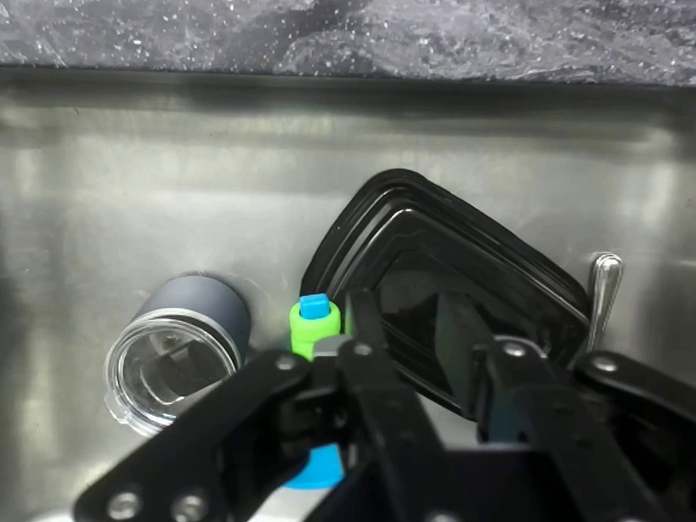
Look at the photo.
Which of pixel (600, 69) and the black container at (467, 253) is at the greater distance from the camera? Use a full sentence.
Of pixel (600, 69) and the black container at (467, 253), the one with the larger depth is the black container at (467, 253).
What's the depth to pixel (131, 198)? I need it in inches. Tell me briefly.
Looking through the camera, pixel (131, 198) is about 16.6 in away.
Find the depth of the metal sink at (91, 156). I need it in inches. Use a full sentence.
The estimated depth of the metal sink at (91, 156) from the camera is 16.1 in.
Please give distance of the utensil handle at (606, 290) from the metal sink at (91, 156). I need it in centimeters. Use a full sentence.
From the utensil handle at (606, 290) to the metal sink at (91, 156) it is 42.2 cm.
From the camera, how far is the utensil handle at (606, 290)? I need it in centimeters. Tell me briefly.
The depth of the utensil handle at (606, 290) is 43.9 cm.
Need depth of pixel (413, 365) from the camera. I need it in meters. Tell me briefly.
Pixel (413, 365) has a depth from the camera of 0.415 m.
